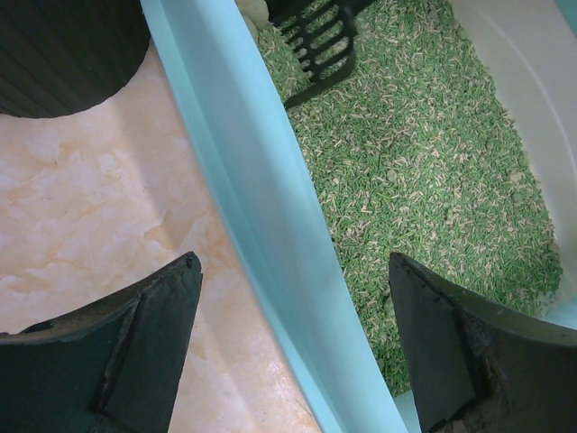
Whether the litter box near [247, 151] is to the gripper's right. No
How far in front of the end effector tip, along its axis, is the litter box? Round it. 2 inches
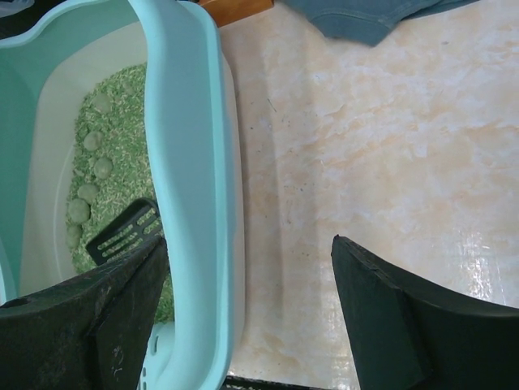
Whether the litter box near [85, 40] is to the gripper's right. No
How far in front of the end effector tip, along its axis, is the black slotted plastic scoop? Round it. 7 inches
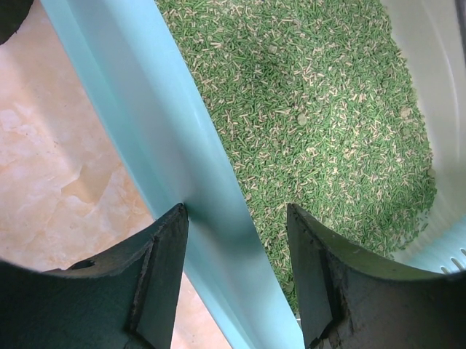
Whether the green granular litter is to the gripper's right. Yes
How far in front of the end effector tip, along its axis, is the green granular litter? Round it. 6 inches
